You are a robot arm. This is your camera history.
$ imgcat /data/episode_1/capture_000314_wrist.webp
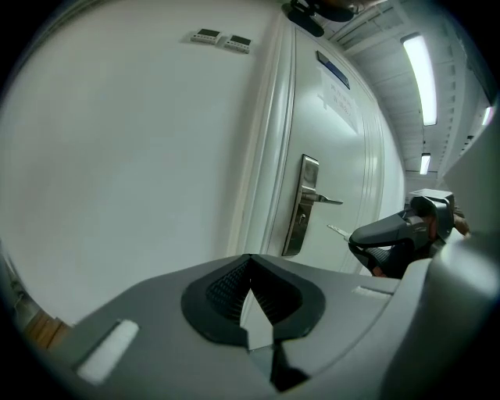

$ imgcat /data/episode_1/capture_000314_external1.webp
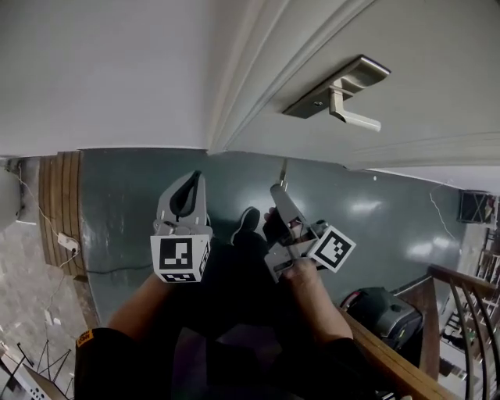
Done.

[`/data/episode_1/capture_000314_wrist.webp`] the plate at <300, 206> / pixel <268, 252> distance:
17.1 centimeters
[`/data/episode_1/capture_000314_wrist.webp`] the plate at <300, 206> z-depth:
34.0 centimeters
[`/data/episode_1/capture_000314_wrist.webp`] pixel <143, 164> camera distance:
19.3 centimeters
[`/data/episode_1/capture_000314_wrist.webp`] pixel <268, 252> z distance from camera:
33.4 centimeters
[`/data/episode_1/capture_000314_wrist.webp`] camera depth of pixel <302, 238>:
36.2 centimeters
